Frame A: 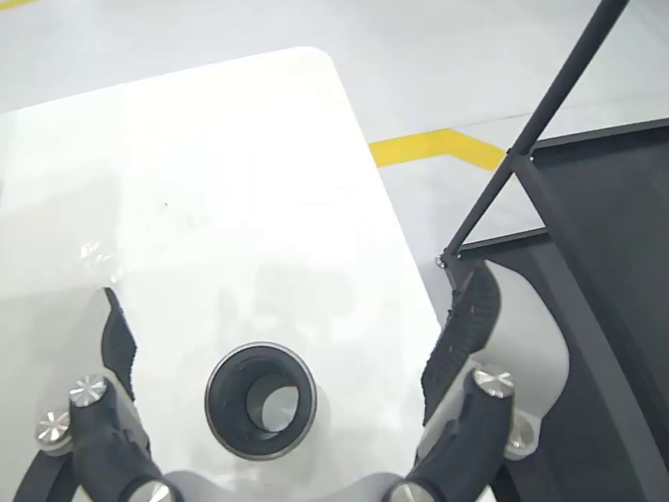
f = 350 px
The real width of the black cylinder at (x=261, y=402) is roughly 5 cm.
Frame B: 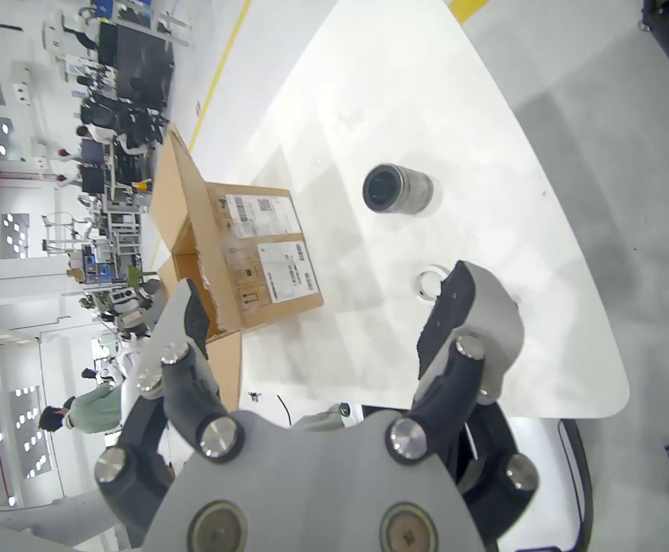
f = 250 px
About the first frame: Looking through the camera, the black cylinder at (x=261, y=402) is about 21 cm away.
